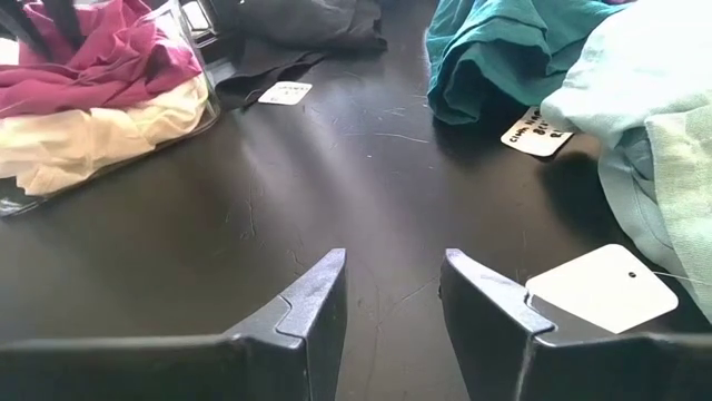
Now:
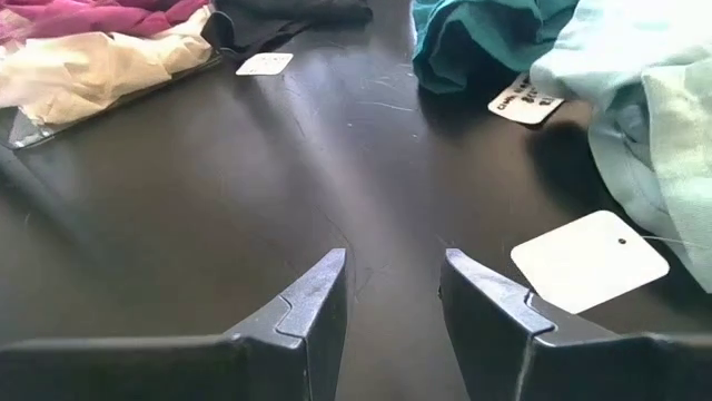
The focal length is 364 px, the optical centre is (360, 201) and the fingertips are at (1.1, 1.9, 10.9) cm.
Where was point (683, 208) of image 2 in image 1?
[688, 247]
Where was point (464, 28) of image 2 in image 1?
[476, 66]
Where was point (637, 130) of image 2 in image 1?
[645, 165]
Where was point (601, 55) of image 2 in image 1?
[608, 95]
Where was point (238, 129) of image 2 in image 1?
[261, 158]
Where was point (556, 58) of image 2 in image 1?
[565, 96]
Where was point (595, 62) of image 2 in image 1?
[602, 103]
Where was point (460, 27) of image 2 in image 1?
[472, 65]
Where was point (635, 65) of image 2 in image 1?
[640, 108]
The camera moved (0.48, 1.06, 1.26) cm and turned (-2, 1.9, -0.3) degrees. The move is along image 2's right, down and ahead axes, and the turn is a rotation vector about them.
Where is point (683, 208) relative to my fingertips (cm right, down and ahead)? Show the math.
Same point in image 1: (688, 247)
Lens distortion: small
With the camera's turn undone = (688, 247) rotated by (2, -1.9, 0.3) degrees = (665, 235)
Shift in y = 235 - 208 = 27 px
Pixels from centre = 235 - 201 = 34 px
Depth = (focal length * move down - pixels from centre * move ahead) / shift = (364 * 1.06 - 34 * 1.26) / 27 = (385.84 - 42.84) / 27 = 343 / 27 = 12.7 cm
Right of the camera = (x - centre x) * depth / focal length = (683 - 360) * 12.7 / 364 = 11.3 cm
Down from the camera = (y - centre y) * depth / focal length = (208 - 201) * 12.7 / 364 = 0.2 cm
Offset = (right, down, depth) - fingertips = (11.3, 0.2, 12.7) - (1.1, 1.9, 10.9) = (10.2, -1.7, 1.8) cm
If I closed now, would that point be between the fingertips? no
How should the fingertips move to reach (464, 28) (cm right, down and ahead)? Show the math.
Same point in image 1: (476, 66)
Lens distortion: small
With the camera's turn undone = (476, 66) rotated by (2, -1.9, 0.3) degrees = (465, 53)
Shift in y = 53 - 28 = 25 px
Pixels from centre = 53 - 201 = -148 px
Depth = (focal length * move down - pixels from centre * move ahead) / shift = (364 * 1.06 - (-148) * 1.26) / 25 = (385.84 - (-186.48)) / 25 = 572.32 / 25 = 22.9 cm
Right of the camera = (x - centre x) * depth / focal length = (464 - 360) * 22.9 / 364 = 6.5 cm
Down from the camera = (y - centre y) * depth / focal length = (28 - 201) * 22.9 / 364 = -10.9 cm
Offset = (right, down, depth) - fingertips = (6.5, -10.9, 22.9) - (1.1, 1.9, 10.9) = (5.4, -12.8, 12.0) cm
If I closed now, would that point be between the fingertips? no
